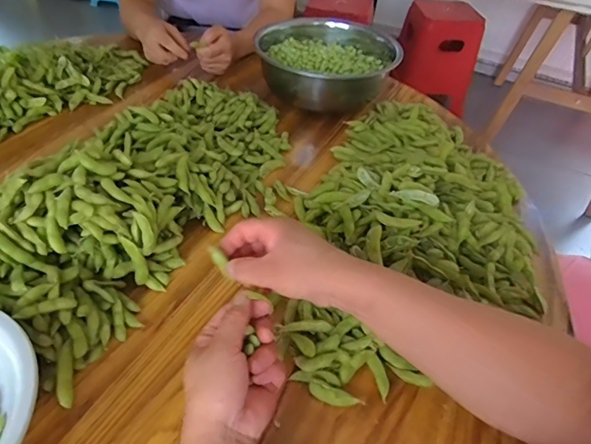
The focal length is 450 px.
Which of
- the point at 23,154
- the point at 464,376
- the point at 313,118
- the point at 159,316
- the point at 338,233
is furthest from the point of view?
the point at 313,118

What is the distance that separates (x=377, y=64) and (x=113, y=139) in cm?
50.9

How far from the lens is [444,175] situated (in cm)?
64.8

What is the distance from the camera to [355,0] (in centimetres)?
217.7

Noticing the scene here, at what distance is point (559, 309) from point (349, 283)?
12.13 inches

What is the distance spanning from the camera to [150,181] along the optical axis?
1.692 ft

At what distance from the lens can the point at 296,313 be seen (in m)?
0.483

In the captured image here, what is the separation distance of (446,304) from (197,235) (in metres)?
0.313

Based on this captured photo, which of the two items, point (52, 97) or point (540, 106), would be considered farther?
point (540, 106)

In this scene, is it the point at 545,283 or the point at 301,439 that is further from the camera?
the point at 545,283

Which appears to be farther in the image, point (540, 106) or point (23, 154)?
point (540, 106)

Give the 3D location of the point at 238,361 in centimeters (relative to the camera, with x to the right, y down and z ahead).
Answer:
(-4.4, 10.6, 34.4)

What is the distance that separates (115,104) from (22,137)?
6.43 inches

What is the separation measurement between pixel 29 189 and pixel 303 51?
56.3cm

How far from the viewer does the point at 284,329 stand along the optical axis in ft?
1.531

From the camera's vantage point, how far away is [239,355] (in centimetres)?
34.7

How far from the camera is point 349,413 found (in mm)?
423

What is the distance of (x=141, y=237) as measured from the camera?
0.476m

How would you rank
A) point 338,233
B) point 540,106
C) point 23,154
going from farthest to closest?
point 540,106 > point 23,154 > point 338,233

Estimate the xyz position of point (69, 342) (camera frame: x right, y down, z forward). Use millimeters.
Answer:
(-210, 112, 412)

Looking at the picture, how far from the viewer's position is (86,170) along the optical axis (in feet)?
1.564

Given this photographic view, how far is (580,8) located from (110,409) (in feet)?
6.648

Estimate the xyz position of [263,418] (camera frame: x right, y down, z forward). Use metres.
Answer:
(-0.025, 0.153, 0.351)
